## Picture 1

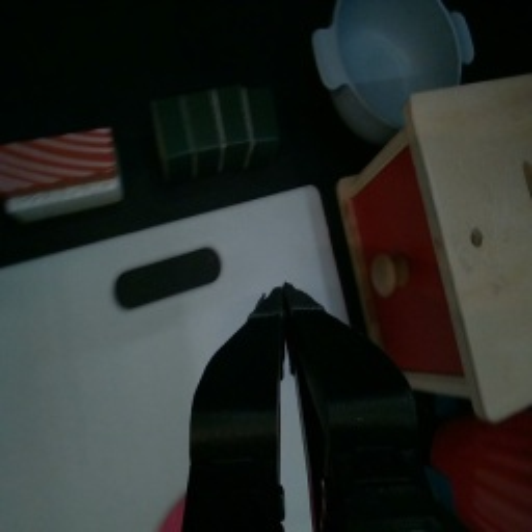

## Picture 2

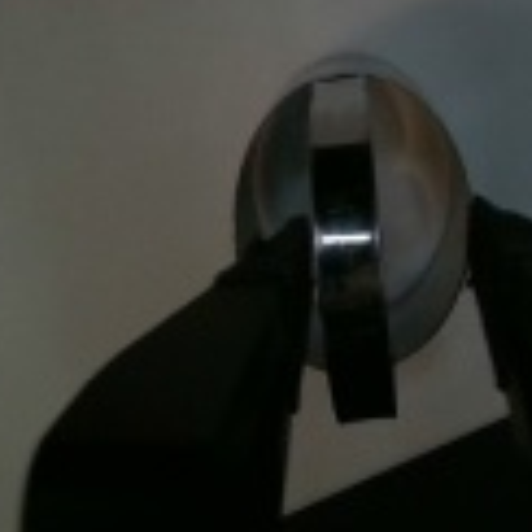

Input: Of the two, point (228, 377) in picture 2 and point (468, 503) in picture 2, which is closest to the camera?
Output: point (228, 377) in picture 2
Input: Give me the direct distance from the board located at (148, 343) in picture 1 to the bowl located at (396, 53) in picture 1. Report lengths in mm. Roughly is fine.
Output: 309
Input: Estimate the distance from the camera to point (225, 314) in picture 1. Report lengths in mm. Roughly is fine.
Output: 259
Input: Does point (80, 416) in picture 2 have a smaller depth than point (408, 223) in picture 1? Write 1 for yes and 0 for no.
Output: 1
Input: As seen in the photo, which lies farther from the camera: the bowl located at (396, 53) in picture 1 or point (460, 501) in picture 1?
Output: bowl located at (396, 53) in picture 1
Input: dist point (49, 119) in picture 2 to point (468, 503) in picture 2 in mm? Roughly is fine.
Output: 146
